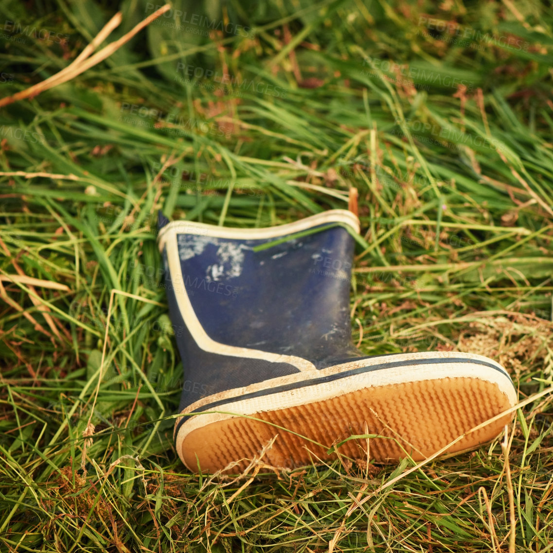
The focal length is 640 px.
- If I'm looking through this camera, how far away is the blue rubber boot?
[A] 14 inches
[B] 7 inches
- [A] 14 inches
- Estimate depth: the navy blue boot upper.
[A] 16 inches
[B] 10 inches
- [A] 16 inches
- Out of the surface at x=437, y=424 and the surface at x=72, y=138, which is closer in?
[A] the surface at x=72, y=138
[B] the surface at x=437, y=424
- [B] the surface at x=437, y=424
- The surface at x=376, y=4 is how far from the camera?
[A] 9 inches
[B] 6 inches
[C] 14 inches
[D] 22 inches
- [D] 22 inches
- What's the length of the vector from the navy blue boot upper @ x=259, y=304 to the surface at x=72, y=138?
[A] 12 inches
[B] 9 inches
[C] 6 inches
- [B] 9 inches
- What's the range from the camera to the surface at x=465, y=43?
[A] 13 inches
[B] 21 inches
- [B] 21 inches
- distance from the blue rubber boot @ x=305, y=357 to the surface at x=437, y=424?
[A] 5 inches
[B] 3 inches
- [B] 3 inches
